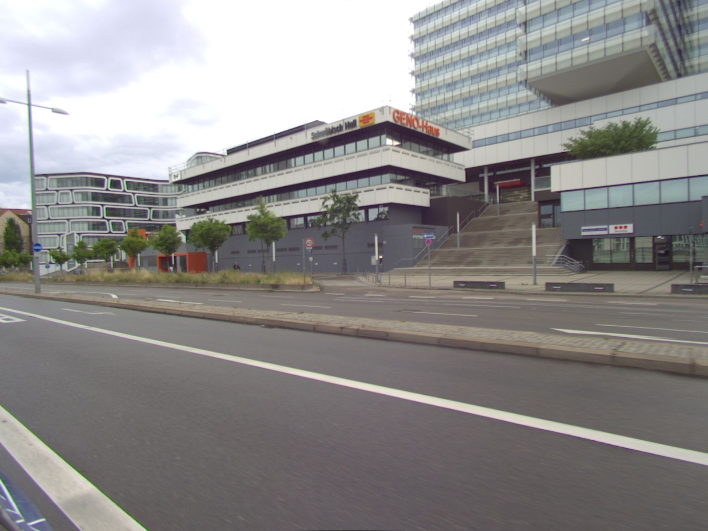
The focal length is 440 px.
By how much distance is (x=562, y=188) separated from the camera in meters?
38.9

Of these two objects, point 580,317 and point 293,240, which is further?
point 293,240

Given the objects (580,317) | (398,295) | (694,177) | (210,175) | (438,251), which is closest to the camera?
(580,317)

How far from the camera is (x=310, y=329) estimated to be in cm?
1014

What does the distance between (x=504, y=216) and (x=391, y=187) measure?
1537 centimetres

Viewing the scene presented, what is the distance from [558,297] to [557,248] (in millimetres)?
23153

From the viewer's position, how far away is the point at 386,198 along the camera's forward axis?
48.5 meters

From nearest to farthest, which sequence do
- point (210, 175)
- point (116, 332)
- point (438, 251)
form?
1. point (116, 332)
2. point (438, 251)
3. point (210, 175)

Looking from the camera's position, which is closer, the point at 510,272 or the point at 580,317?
the point at 580,317

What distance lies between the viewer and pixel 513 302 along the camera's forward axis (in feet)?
55.5

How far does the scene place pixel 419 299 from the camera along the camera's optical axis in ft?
62.6

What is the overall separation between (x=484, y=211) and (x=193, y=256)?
46669 millimetres

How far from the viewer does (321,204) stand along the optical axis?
55274 mm

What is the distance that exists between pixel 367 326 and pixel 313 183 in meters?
51.7

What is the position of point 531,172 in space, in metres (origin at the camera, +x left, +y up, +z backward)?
(-25.71, 13.02, -64.11)

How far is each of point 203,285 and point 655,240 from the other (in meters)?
37.2

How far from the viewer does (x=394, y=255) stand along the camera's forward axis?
48.1 meters

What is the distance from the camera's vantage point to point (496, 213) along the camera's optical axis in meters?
56.9

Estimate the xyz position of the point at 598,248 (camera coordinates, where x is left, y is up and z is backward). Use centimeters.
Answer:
(-2161, 150, -3915)

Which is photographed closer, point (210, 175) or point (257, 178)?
point (257, 178)

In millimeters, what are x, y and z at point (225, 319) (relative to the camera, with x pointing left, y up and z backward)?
(3643, -1480, -12476)

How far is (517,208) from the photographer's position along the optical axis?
56.0 metres

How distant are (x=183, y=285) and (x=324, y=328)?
30.7 m
